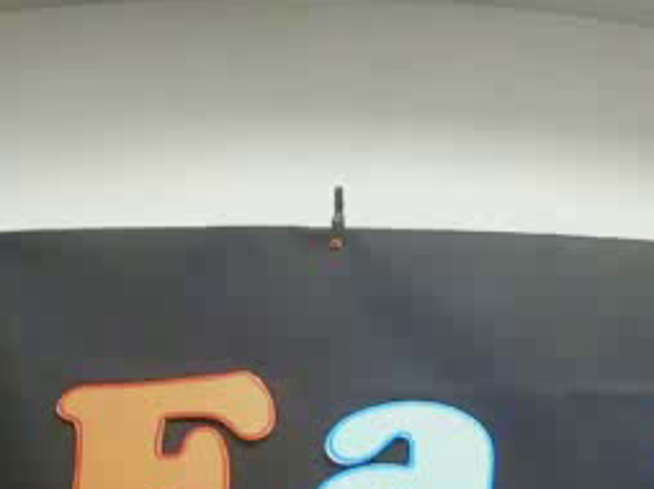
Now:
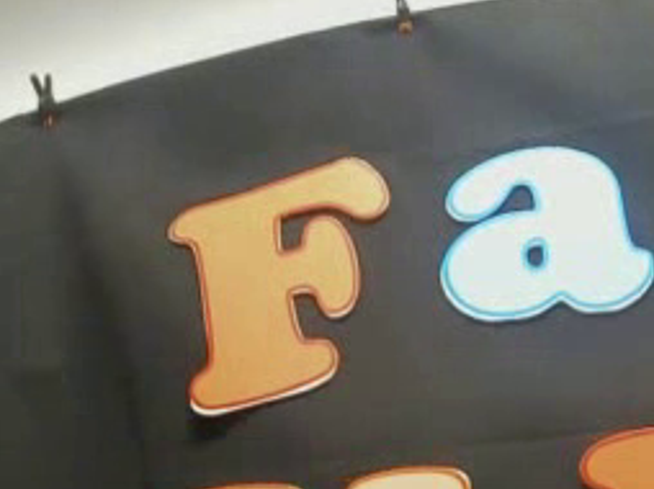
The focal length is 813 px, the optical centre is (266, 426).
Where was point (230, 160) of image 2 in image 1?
[132, 346]
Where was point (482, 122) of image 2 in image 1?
[381, 363]
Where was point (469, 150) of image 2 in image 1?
[361, 391]
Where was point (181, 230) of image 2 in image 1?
[69, 406]
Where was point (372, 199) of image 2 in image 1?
[257, 420]
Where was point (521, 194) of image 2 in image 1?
[399, 447]
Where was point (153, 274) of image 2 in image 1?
[33, 435]
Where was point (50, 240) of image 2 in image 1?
out of view
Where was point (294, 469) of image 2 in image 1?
out of view
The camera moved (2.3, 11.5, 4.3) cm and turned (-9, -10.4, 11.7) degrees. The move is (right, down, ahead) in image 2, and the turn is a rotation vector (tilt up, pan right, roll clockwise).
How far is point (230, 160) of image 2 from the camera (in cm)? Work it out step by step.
Same point in image 1: (132, 346)
Lens distortion: too large to triangulate
Depth by eye ~ 95.1 cm
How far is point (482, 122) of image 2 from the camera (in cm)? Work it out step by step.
Same point in image 1: (381, 363)
Lens distortion: too large to triangulate
Depth by eye ~ 81.4 cm
